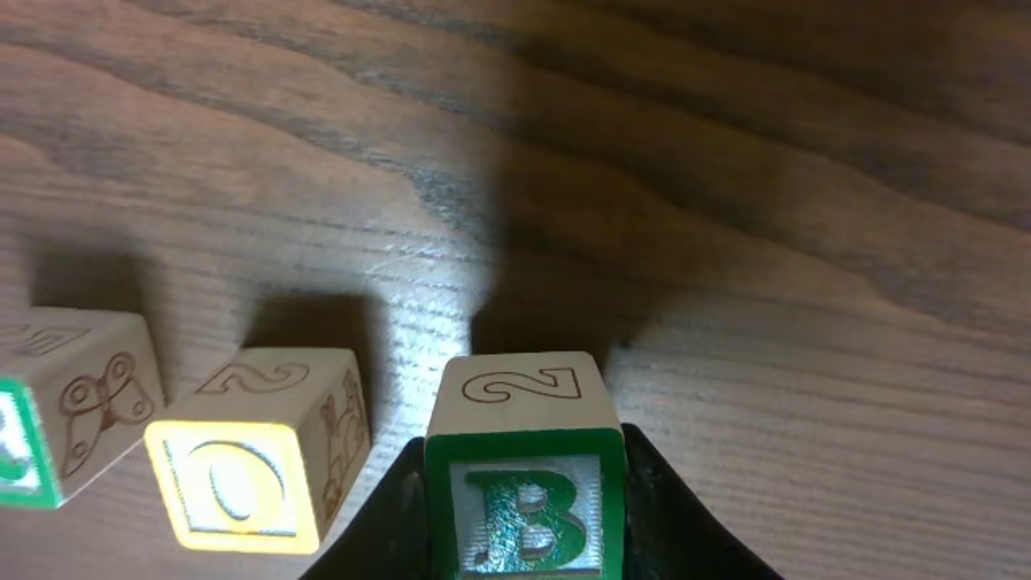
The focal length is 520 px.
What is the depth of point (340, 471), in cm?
10.8
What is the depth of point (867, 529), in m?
0.12
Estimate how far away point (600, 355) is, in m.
0.11
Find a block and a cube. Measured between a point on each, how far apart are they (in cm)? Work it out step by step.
Block: pixel (524, 435), depth ~ 7.6 cm
Cube: pixel (81, 384), depth ~ 10.4 cm
Difference in the image plane ~ 8.8 cm
Depth difference = 10.4 - 7.6 = 2.8 cm
Straight-line distance = sqrt(difference in the image plane**2 + depth difference**2) = sqrt(8.8**2 + 2.8**2) = 9.2 cm
